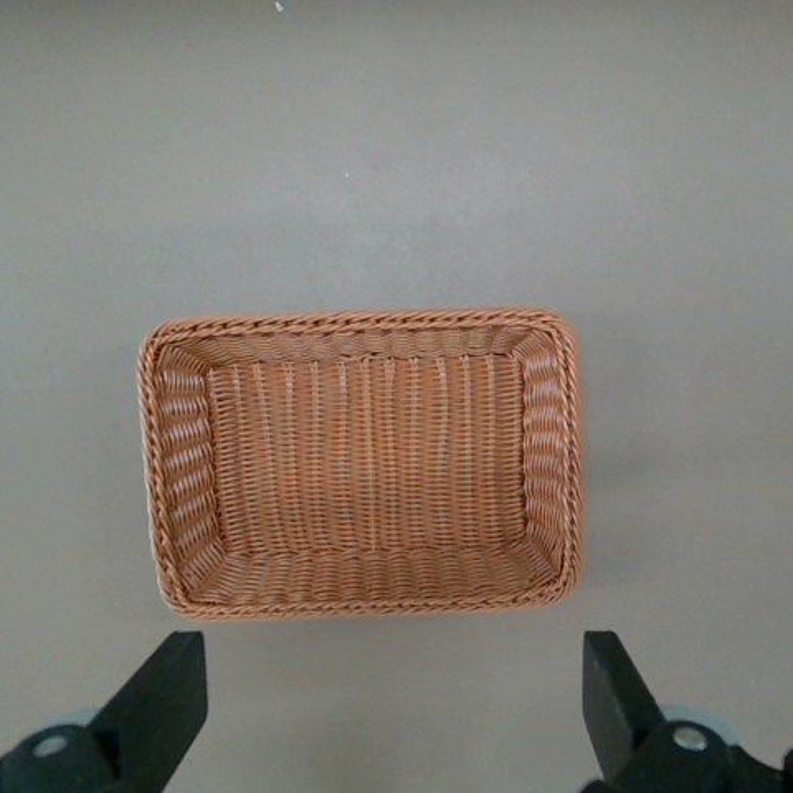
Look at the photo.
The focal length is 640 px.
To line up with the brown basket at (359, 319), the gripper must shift left.
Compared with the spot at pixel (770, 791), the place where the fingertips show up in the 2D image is higher.
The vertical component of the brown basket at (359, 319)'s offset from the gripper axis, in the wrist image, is 98mm up.
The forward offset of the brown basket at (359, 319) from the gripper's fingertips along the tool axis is 343mm.
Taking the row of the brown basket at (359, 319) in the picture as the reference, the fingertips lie below it.
